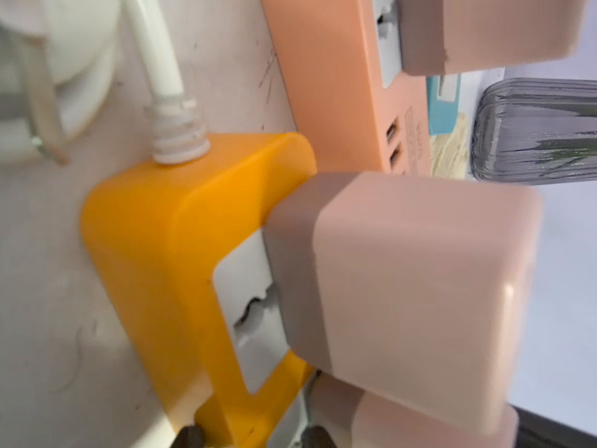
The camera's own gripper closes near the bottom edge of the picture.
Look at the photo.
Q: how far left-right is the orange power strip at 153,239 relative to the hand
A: Left by 0.018 meters.
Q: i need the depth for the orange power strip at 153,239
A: 0.062 meters.
